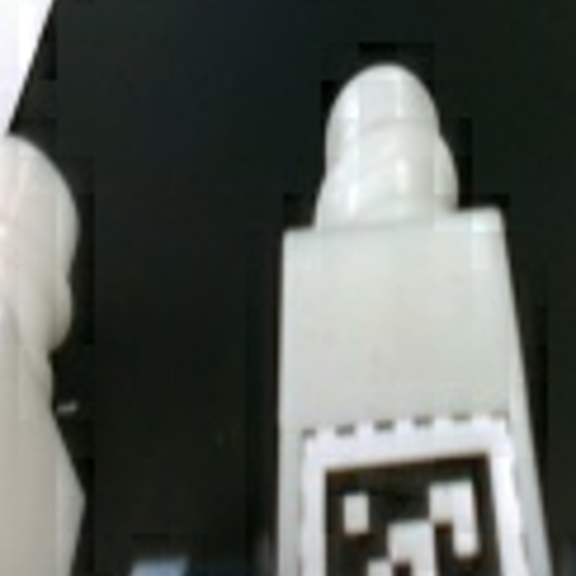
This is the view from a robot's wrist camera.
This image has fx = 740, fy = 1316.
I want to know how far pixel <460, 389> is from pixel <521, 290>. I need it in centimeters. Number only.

5.7

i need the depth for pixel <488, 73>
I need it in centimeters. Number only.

16.0

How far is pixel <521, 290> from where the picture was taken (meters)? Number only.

0.136

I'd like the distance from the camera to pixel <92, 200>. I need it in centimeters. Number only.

16.5

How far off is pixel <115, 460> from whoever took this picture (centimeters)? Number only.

13.8

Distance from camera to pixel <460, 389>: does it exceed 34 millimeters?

Yes

